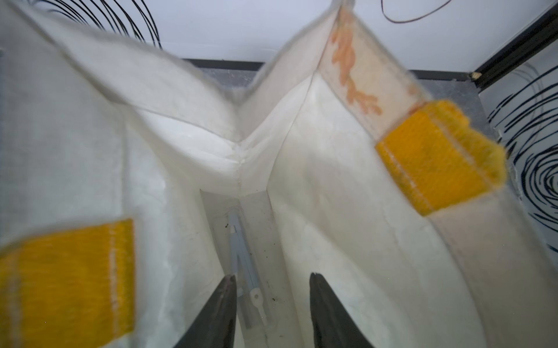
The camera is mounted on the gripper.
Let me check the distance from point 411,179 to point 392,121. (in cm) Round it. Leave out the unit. 3
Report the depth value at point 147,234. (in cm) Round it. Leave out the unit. 8
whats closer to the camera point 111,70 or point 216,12 point 111,70
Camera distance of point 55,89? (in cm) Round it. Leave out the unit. 6
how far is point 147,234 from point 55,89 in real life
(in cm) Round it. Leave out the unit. 5
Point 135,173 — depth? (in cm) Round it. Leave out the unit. 8
